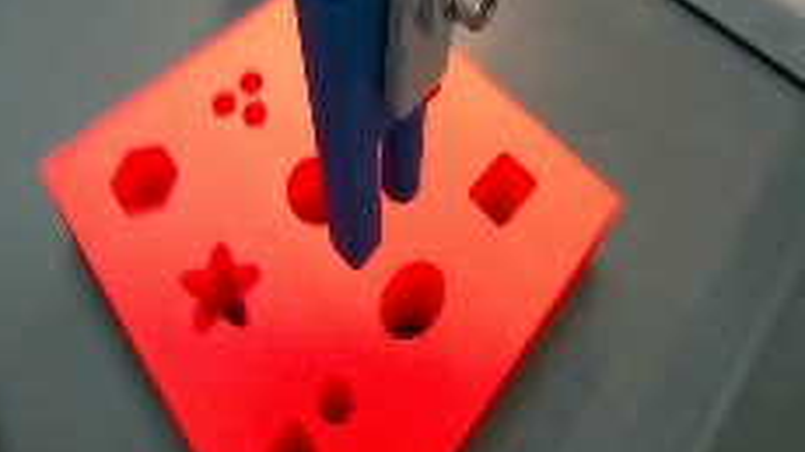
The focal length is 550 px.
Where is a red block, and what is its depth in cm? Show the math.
Location: (159, 236)
Edges: (167, 405), (543, 131)
Apparent size = sqrt((543 - 167)^2 + (405 - 131)^2) = 465 px
Physical size: about 23.1 cm
Depth = focal length * physical size / apparent size = 550 * 23.1 / 465 = 27.3 cm
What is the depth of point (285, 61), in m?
0.345
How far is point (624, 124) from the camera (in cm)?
39.5
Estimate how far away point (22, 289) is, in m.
0.319
